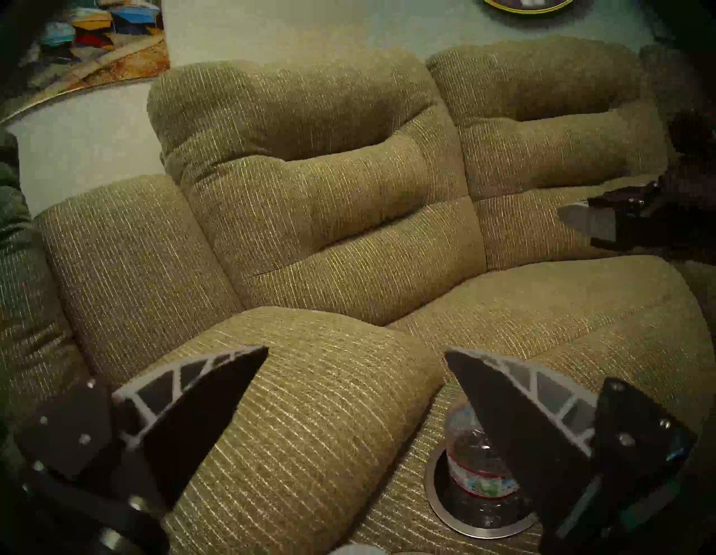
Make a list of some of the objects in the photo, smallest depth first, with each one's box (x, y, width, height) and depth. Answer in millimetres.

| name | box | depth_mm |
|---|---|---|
| clear plastic bottle | [445, 392, 85, 136] | 167 |
| beige striped sofa | [0, 37, 716, 517] | 600 |

